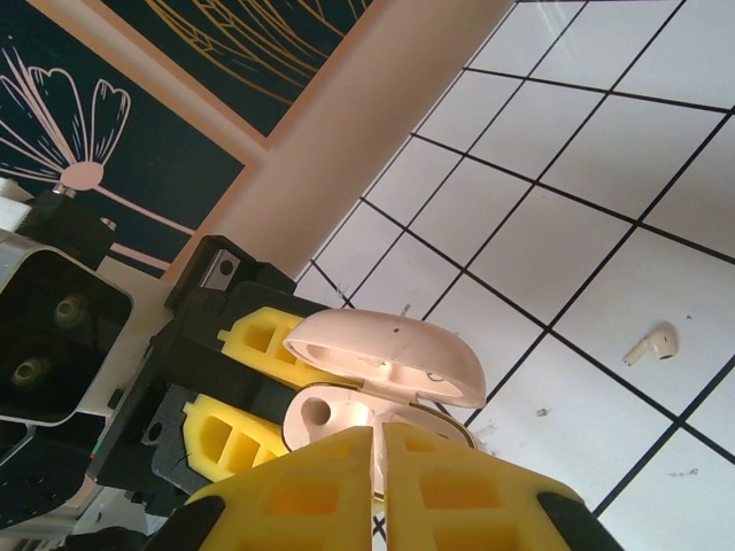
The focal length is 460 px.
How far from the camera would you say the spot at pixel (543, 226) is?
0.378 metres.
How far back from the lens is the spot at pixel (417, 138)?
0.548 metres.
What distance is there between the spot at pixel (93, 410) and the spot at pixel (417, 138)?
0.475 metres.
Determine whether the spot at pixel (426, 215) or the spot at pixel (511, 311) is closer to the camera.
The spot at pixel (511, 311).
